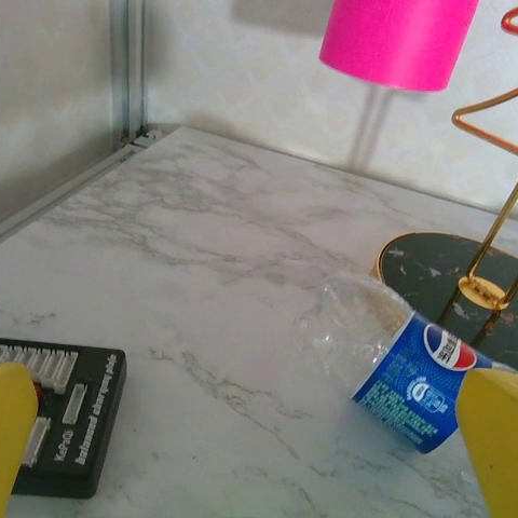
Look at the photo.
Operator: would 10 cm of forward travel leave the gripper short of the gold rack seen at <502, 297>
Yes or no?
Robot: yes
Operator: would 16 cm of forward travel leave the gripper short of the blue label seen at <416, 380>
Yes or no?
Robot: no
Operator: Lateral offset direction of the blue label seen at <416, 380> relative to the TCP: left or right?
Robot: right
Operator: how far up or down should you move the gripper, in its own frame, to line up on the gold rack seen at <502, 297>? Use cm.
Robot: down: 9.5 cm
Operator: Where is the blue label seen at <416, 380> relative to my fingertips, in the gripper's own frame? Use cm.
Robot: right: 7.6 cm, down: 6.9 cm and forward: 7.1 cm
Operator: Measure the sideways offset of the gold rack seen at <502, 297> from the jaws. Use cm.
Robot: right: 17.7 cm
